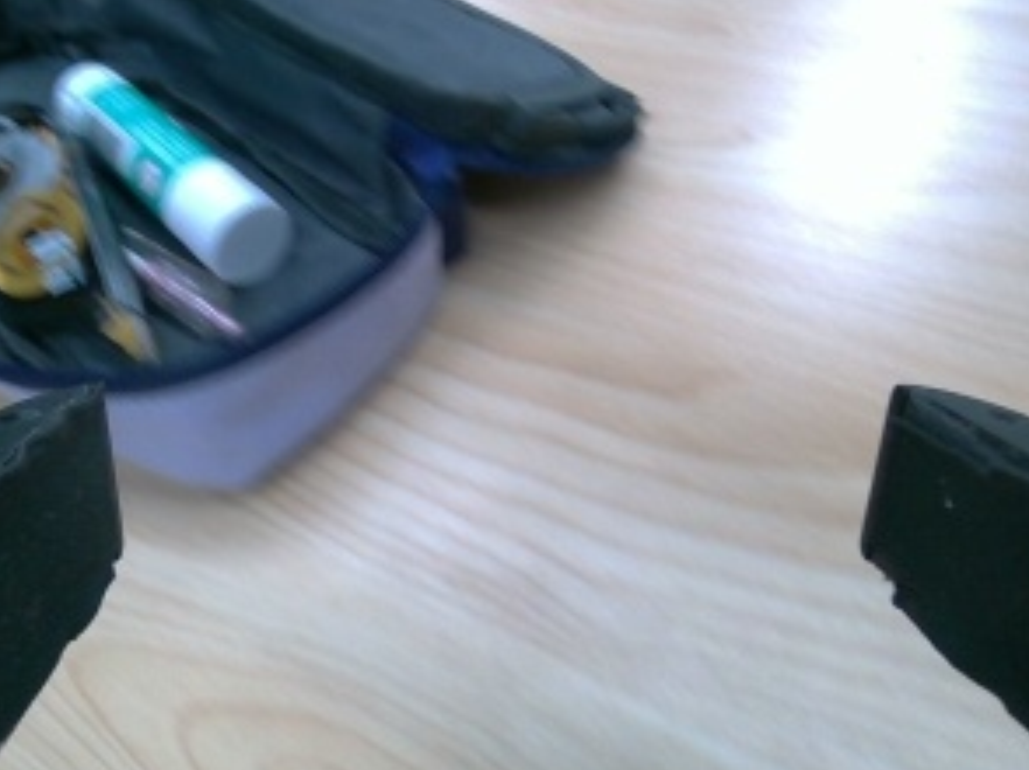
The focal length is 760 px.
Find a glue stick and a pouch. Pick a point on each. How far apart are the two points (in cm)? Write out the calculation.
Glue stick: pixel (211, 208), depth ≈ 20.1 cm
Pouch: pixel (362, 89), depth ≈ 20.6 cm
Offset across the image ≈ 5.2 cm
Depth offset = 20.6 − 20.1 = 0.5 cm
Total distance = √(offset across the image² + depth offset²) = √(5.2² + 0.5²) = 5.2 cm
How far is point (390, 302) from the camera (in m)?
0.183
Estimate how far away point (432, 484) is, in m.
0.184
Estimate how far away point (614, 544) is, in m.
0.172
